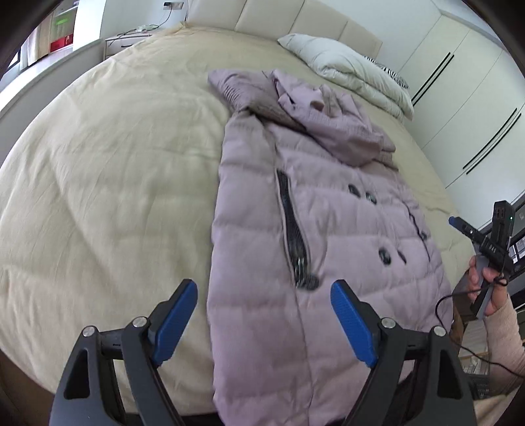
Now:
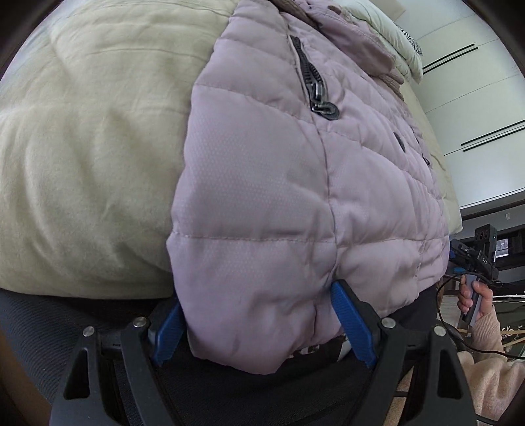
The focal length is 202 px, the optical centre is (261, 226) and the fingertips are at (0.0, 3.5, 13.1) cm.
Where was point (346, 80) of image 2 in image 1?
[332, 216]
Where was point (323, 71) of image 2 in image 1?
[307, 229]
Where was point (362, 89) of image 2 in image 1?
[348, 216]
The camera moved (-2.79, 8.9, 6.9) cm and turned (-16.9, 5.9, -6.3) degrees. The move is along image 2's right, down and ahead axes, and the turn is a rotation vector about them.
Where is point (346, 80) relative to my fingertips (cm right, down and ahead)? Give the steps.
In image 1: (332, 216)
Lens distortion: too large to triangulate
Estimated depth ≈ 15.2 cm
Right of the camera ≈ 8.7 cm
Down from the camera ≈ -14.9 cm
From the fingertips = (right, down, depth) − fingertips = (8.7, -14.9, 15.2) − (0.0, 3.5, 13.1) = (8.7, -18.4, 2.1) cm
Between the fingers? no
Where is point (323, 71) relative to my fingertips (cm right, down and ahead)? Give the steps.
In image 1: (307, 229)
Lens distortion: too large to triangulate
Estimated depth ≈ 13.1 cm
Right of the camera ≈ 5.3 cm
Down from the camera ≈ -13.5 cm
From the fingertips = (right, down, depth) − fingertips = (5.3, -13.5, 13.1) − (0.0, 3.5, 13.1) = (5.3, -17.0, 0.0) cm
Between the fingers? no
